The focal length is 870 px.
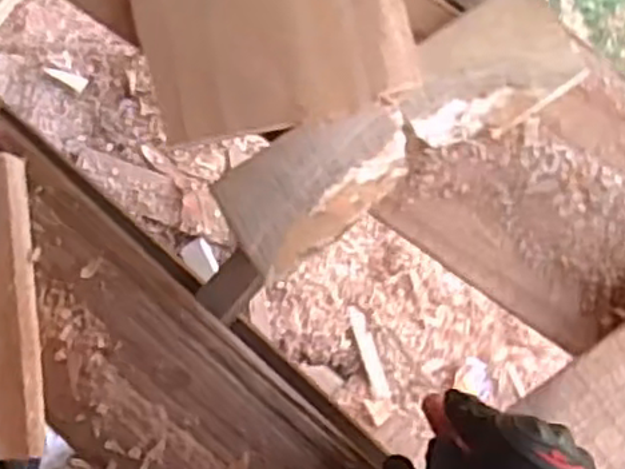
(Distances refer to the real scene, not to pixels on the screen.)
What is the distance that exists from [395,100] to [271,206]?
0.405 ft

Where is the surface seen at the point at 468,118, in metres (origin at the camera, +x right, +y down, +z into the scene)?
(0.118, -0.087, 0.673)

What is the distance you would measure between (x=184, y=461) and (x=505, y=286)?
28.4 cm

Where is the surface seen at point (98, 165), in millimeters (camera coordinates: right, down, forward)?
(-330, -103, 1334)

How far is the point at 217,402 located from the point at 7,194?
0.750 ft

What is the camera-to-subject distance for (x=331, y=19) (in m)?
0.66

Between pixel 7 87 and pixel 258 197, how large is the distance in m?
0.84

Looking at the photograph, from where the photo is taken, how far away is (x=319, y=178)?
26.23 inches

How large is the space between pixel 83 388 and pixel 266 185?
21.8cm

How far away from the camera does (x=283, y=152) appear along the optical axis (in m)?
0.66

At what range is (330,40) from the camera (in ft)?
2.16

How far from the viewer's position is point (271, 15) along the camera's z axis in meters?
0.66

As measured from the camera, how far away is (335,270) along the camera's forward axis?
4.524 feet

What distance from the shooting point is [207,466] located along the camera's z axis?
66.6 centimetres

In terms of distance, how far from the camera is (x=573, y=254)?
2.176 ft

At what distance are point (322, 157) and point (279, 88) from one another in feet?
0.20

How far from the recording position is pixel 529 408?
0.63 meters

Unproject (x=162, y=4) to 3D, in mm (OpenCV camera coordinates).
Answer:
(-116, -174, 677)
